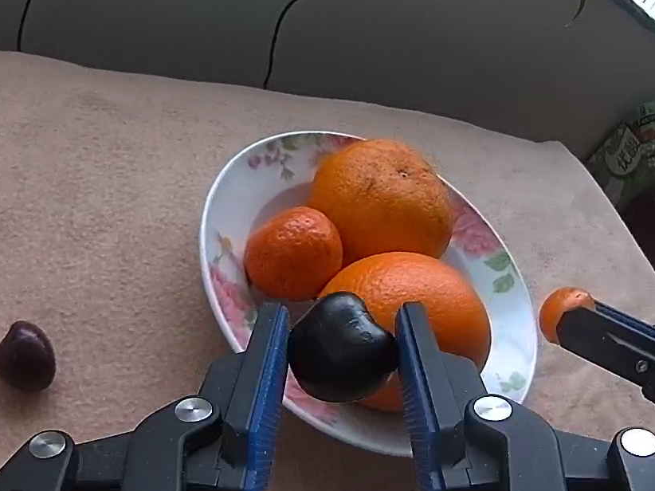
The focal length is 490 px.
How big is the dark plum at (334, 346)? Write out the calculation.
Real size: about 2.6 cm
Edge pixels: (305, 314), (375, 391)
Size in the image = sqrt((375 - 305)^2 + (391 - 314)^2) = 104 px
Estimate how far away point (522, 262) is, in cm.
33.0
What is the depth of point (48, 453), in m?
0.06
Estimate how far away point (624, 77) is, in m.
0.70
